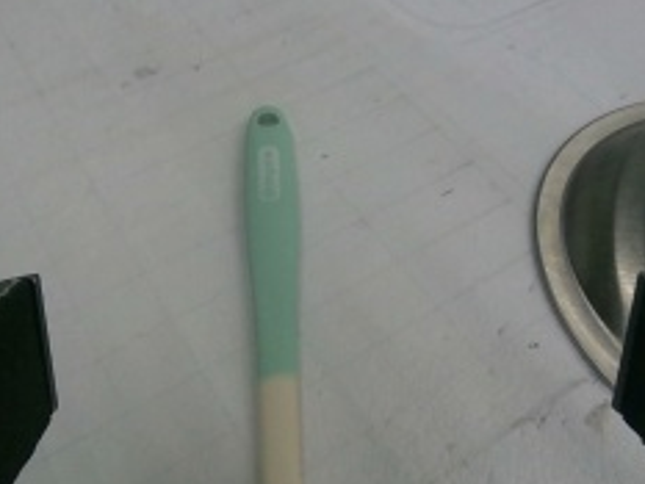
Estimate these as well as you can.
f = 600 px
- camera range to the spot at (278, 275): 0.185m
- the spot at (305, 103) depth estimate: 0.231m
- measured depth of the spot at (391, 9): 0.267m
